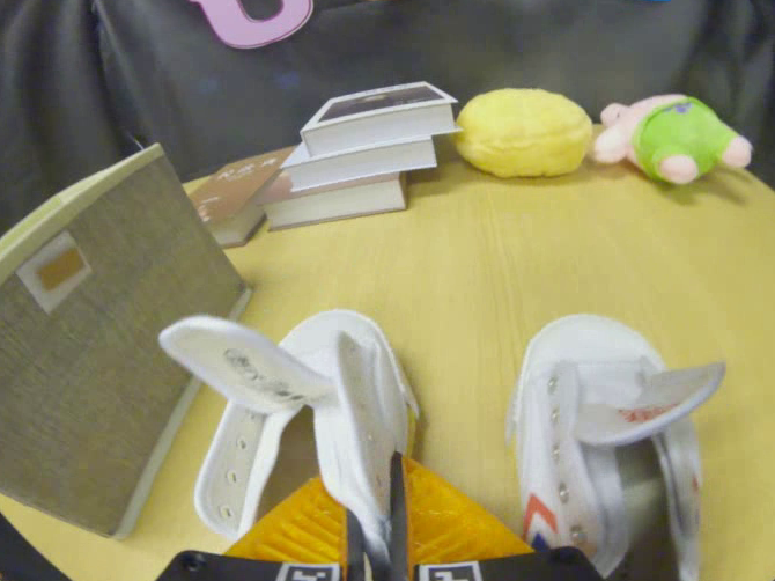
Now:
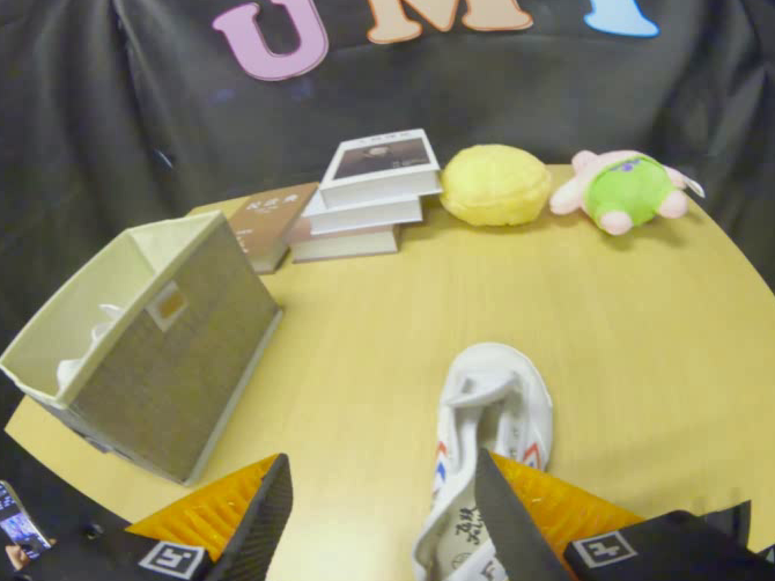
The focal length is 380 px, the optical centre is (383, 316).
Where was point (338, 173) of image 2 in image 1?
[326, 116]
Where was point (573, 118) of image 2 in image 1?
[587, 79]
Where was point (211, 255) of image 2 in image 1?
[135, 200]
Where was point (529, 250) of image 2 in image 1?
[578, 203]
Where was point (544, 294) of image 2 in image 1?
[615, 253]
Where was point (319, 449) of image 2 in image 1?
hidden
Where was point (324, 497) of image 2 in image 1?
hidden
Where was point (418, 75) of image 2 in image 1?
[412, 35]
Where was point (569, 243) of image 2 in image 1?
[623, 196]
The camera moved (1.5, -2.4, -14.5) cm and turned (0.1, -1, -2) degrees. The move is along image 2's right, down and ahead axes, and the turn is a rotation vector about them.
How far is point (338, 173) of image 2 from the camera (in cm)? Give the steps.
Match in image 1: (326, 116)
Lens distortion: too large to triangulate
Depth ≈ 54.1 cm
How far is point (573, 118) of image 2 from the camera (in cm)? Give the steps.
Match in image 1: (587, 79)
Lens distortion: too large to triangulate
Depth ≈ 68.4 cm
